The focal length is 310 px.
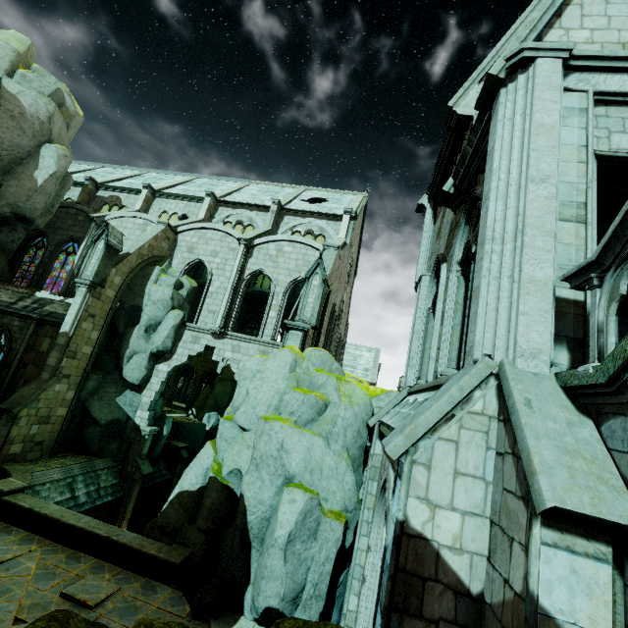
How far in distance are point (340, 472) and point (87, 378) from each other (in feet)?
49.6

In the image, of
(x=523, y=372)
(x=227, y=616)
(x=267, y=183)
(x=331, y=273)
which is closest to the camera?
(x=523, y=372)

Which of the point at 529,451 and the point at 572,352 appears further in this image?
the point at 572,352

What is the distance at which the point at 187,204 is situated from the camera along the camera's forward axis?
27.1 m

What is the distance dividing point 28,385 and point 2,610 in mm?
10293

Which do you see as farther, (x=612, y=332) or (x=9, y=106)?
(x=9, y=106)

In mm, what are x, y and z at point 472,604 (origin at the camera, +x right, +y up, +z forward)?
(1773, -3256, 3514)

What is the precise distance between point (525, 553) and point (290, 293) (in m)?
31.1

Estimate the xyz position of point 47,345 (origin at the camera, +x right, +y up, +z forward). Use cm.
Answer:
(-1407, -168, 1658)

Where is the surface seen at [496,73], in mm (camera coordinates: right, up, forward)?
(3136, 4151, 5410)

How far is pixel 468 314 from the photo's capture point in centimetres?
654

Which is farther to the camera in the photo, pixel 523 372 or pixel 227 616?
pixel 227 616

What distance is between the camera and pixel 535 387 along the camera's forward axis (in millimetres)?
3682

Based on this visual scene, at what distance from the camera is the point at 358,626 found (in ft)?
25.5

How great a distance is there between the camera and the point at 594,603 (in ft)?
8.76

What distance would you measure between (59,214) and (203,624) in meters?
27.9

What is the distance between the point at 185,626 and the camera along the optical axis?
4.35m

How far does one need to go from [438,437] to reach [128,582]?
11.3 meters

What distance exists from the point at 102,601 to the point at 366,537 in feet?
24.8

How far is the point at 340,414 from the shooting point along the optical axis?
10.7 metres

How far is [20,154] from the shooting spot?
1977 cm

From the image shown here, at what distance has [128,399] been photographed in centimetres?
1886

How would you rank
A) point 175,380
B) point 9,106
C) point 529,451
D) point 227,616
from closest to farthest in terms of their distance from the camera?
point 529,451, point 227,616, point 9,106, point 175,380
